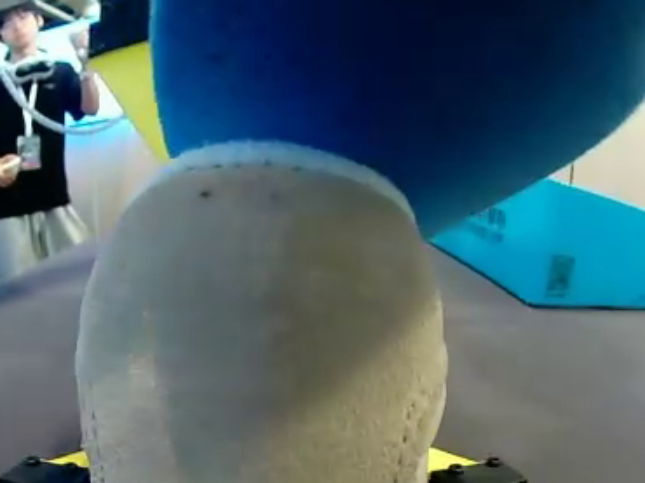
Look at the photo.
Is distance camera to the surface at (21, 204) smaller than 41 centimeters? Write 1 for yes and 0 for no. 0
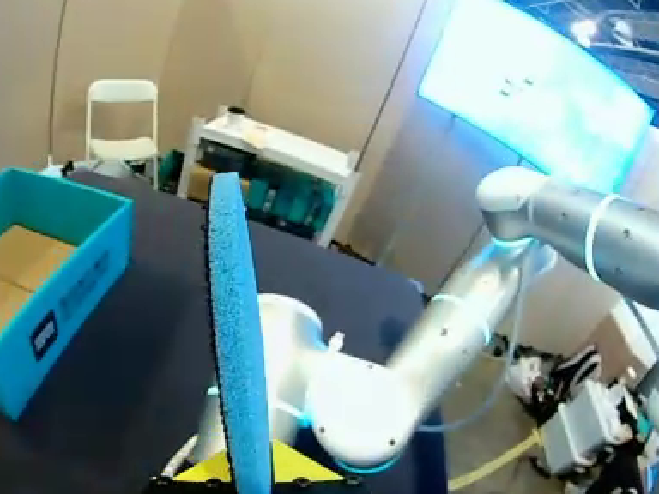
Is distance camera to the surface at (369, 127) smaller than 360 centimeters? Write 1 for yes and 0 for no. 1
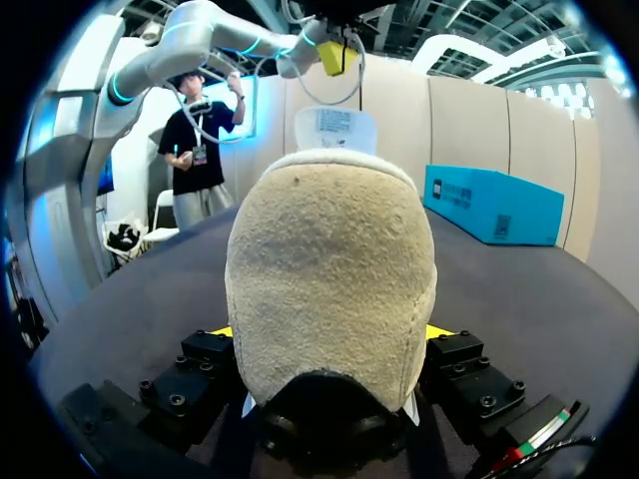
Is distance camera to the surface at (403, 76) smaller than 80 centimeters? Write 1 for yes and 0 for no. 0
